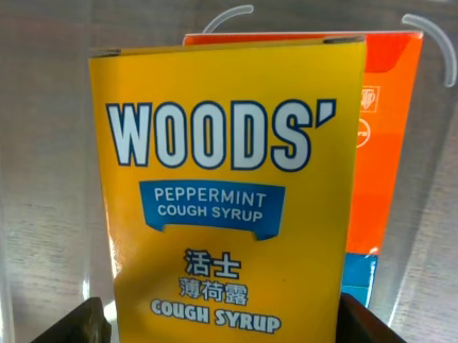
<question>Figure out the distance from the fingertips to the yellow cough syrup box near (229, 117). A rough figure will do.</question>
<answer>0.06 m</answer>
